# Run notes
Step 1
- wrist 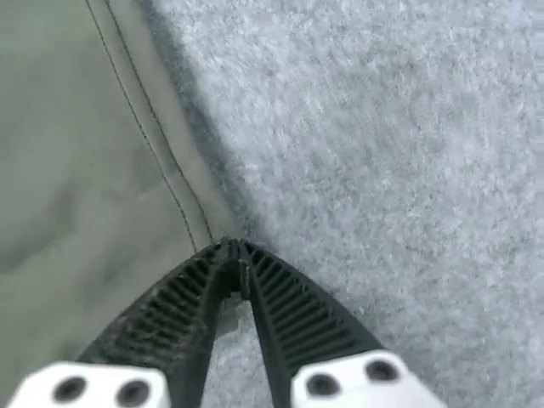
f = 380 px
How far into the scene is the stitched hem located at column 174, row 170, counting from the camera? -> Roughly 16.1 cm.
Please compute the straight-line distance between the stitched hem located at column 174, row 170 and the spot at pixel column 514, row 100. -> roughly 17.3 cm
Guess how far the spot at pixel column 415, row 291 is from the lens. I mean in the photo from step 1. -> Roughly 17.1 cm.
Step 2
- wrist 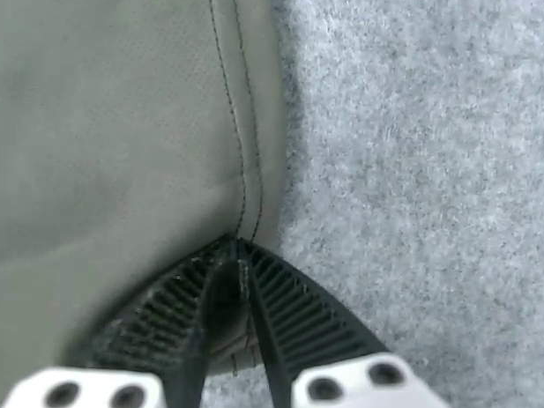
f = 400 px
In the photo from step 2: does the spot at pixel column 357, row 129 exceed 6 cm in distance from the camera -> Yes
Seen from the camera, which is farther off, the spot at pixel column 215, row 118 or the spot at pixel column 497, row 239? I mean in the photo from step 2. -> The spot at pixel column 497, row 239, I'd say.
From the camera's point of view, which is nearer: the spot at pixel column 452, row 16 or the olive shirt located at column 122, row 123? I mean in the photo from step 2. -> I'd say the olive shirt located at column 122, row 123.
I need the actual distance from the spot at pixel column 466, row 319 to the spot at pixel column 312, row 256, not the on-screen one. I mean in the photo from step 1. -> It's about 7.5 cm.
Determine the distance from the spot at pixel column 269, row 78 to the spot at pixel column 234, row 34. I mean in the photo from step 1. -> Close to 2.6 cm.
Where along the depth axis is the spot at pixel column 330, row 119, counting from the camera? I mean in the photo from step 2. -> About 13.9 cm.
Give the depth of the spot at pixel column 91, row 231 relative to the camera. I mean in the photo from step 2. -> 12.3 cm or so.
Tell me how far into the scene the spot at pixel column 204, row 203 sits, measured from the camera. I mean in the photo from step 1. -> Maybe 16.0 cm.
